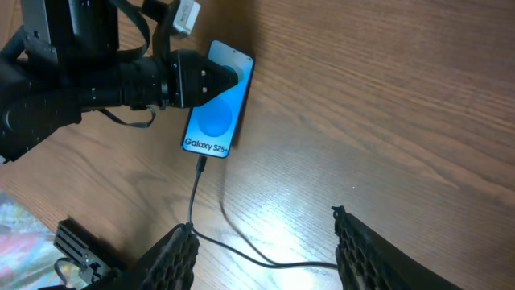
Counting only the direction the gripper points, the phone is ahead of the jaw tips by 279 mm.
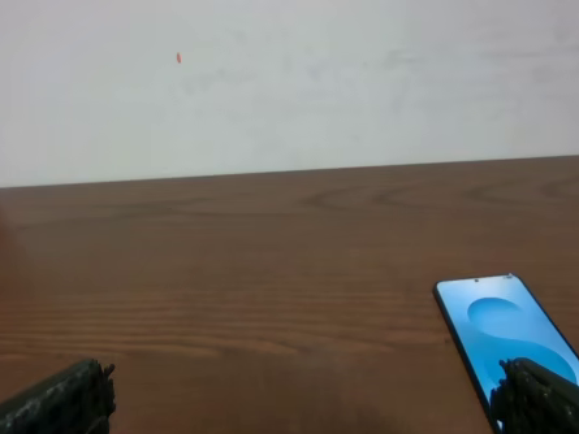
Counting only the direction the gripper points, the phone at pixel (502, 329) is ahead of the jaw tips by 177 mm.
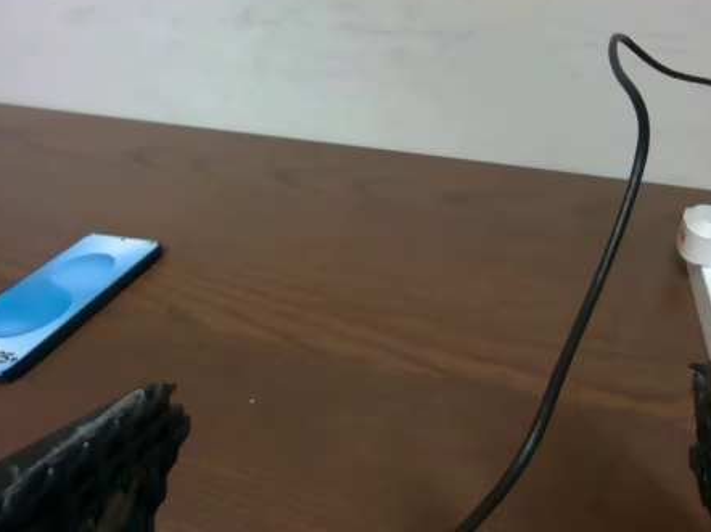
Counting only the direction the gripper points, the phone is ahead of the jaw tips by 209 mm.
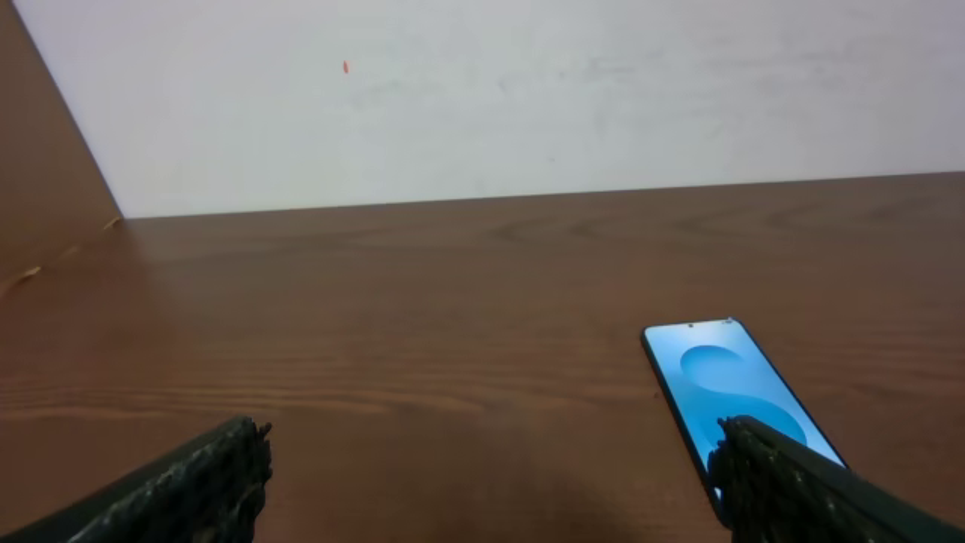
Counting only the direction the gripper points, the phone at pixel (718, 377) is ahead of the jaw tips by 182 mm.
